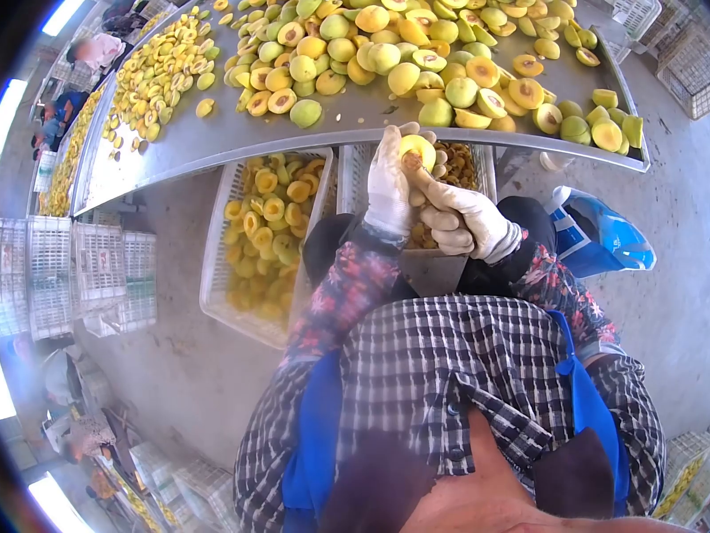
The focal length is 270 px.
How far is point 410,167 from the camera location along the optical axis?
0.317 m

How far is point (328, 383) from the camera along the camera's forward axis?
0.802ft

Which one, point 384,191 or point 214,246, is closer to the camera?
point 384,191

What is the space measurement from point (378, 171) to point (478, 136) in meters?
0.186

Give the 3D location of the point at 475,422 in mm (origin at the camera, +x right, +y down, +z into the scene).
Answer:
(95, 127, 179)

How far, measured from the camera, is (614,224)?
0.459 metres

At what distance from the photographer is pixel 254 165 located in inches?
28.68

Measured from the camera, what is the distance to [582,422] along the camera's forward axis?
13.0 cm

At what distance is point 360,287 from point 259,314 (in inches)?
21.56

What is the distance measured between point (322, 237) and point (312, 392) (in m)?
0.300

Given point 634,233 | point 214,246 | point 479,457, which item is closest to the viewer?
point 479,457

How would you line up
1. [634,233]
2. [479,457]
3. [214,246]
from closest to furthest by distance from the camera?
[479,457] → [634,233] → [214,246]

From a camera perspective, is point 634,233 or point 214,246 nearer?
point 634,233

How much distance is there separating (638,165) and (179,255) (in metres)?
1.618

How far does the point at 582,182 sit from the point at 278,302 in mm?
1029

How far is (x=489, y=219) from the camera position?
0.966ft

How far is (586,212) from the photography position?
0.475 meters

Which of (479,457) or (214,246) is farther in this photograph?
(214,246)

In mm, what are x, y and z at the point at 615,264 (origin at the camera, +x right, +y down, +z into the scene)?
(564, -9, 390)

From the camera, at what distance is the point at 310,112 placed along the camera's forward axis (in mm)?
448

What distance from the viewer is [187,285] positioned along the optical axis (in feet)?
3.732

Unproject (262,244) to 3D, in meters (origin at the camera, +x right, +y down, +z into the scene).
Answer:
(-0.246, -0.058, 0.692)

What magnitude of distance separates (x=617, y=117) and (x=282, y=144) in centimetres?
63.4
